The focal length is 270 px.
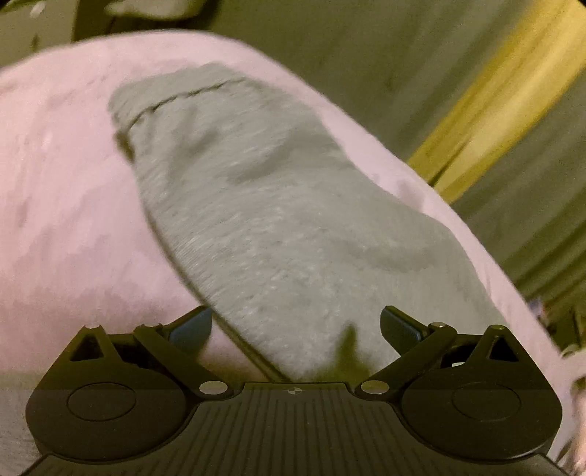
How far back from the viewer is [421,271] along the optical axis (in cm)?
25.3

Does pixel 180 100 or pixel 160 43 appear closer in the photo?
pixel 180 100

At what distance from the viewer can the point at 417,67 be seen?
2.692 feet

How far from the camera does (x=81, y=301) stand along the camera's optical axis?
116 mm

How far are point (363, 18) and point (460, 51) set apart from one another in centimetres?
39.2

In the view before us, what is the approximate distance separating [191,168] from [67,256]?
0.100 m

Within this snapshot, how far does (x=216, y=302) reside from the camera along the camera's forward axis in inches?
5.82

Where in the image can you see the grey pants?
(264, 220)

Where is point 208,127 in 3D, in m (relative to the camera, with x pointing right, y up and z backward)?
(-0.064, 0.084, -0.184)

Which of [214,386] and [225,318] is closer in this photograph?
[214,386]

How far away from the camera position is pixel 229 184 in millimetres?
187

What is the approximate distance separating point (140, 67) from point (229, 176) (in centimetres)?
25.3

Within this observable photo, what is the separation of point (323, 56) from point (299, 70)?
0.415 ft

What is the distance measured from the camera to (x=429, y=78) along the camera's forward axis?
828 mm

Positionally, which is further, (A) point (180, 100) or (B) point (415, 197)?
(B) point (415, 197)

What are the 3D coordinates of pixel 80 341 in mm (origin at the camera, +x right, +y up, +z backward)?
(-73, -33, -68)

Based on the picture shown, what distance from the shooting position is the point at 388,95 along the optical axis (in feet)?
3.082

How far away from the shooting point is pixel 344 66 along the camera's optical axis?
936 mm

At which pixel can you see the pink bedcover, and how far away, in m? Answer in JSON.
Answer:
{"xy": [62, 190], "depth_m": 0.139}
